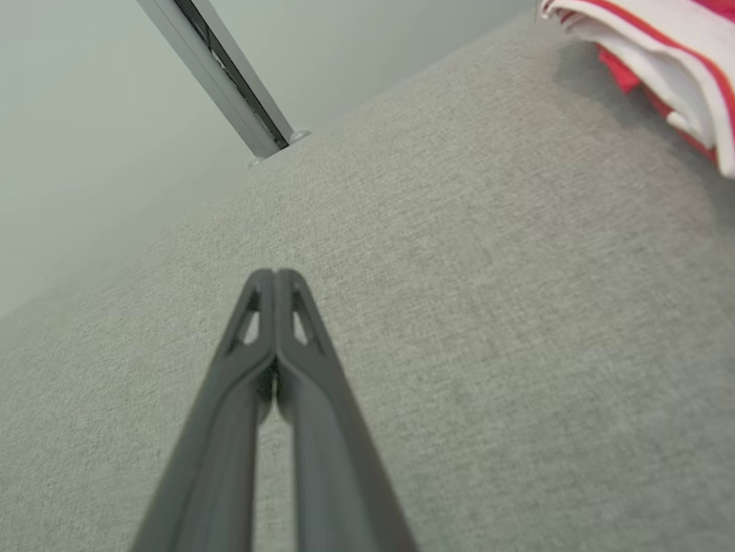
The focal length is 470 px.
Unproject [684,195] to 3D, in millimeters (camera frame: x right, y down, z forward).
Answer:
(112, -29, 187)

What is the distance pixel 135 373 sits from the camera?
0.26 metres

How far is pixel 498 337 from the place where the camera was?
0.589 feet

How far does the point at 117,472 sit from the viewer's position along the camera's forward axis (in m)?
0.21

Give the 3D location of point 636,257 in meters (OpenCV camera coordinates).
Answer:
(0.091, -0.007, 0.179)

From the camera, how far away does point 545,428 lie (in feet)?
0.51

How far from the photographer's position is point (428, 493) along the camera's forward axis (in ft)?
0.51

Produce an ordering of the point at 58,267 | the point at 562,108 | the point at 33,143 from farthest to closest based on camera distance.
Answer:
the point at 58,267, the point at 33,143, the point at 562,108

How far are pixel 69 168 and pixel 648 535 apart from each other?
0.77m

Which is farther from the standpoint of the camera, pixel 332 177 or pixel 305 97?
pixel 305 97

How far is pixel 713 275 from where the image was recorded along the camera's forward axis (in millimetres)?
165

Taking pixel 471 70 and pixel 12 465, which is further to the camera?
pixel 471 70

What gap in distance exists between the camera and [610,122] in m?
0.23

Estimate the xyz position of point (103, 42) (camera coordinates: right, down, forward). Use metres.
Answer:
(-0.345, -0.309, 0.557)

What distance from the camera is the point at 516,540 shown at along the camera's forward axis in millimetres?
139

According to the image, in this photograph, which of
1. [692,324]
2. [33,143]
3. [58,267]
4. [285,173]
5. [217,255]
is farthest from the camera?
[58,267]

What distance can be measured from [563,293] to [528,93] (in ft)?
0.46

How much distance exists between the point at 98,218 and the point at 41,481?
587 mm

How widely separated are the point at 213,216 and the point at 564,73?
25.1 centimetres

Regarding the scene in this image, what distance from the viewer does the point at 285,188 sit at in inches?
13.06

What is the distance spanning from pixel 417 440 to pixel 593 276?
0.08m

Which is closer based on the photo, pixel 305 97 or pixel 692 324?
pixel 692 324

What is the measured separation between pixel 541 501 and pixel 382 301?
0.10 meters
